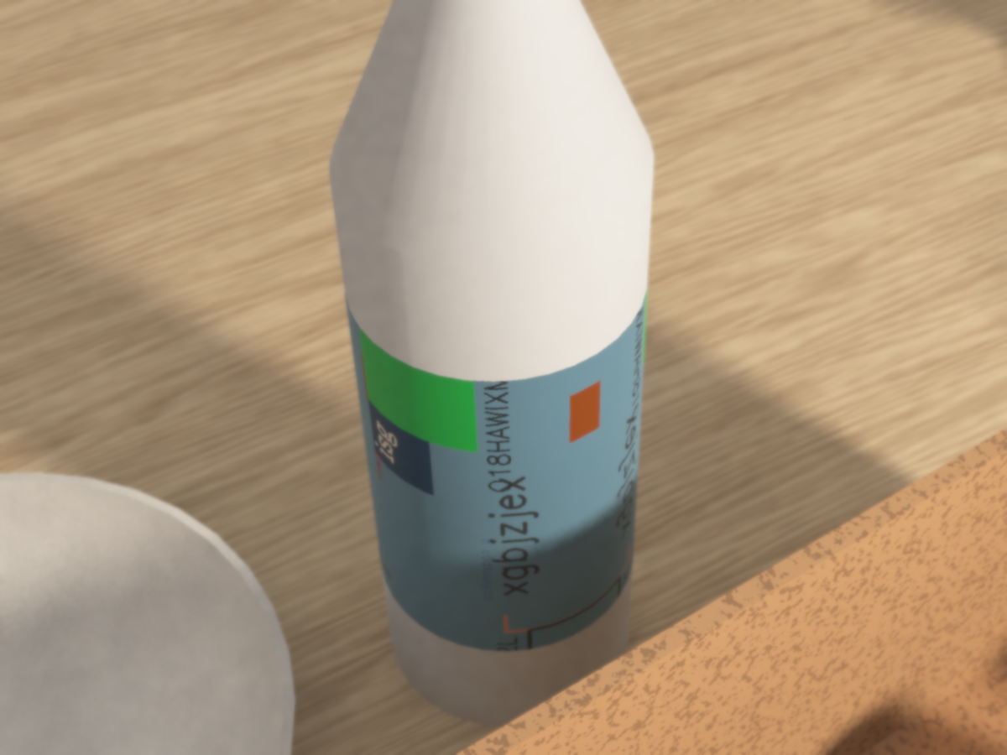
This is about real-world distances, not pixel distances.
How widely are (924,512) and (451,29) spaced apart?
16.4 centimetres

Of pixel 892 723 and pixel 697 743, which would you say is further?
pixel 892 723

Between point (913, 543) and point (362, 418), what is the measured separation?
145mm

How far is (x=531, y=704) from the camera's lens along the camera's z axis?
0.469 m

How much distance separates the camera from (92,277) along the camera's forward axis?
0.624 m

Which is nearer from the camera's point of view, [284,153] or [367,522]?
[367,522]

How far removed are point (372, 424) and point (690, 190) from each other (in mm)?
282

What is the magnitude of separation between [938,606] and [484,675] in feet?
0.424

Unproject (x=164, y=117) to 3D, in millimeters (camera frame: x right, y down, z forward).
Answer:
(-150, -115, 697)

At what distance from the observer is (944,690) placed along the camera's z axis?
47.2cm

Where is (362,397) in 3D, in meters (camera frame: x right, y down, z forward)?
(-0.037, 0.005, 0.408)

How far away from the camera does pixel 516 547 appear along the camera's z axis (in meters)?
0.414

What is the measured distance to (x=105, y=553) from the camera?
49.5 cm

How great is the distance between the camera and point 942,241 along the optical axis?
0.626 m

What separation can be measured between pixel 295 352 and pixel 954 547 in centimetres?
27.2

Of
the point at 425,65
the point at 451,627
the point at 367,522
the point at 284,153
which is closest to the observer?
the point at 425,65

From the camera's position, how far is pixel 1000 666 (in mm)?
484

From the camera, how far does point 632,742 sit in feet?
1.208

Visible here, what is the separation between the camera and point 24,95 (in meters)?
0.712

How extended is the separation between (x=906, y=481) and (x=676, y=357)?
96 mm

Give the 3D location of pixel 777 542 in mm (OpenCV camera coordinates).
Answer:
(91, 55, 523)

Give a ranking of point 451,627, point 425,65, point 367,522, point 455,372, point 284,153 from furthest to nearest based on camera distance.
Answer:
point 284,153 > point 367,522 > point 451,627 > point 455,372 > point 425,65
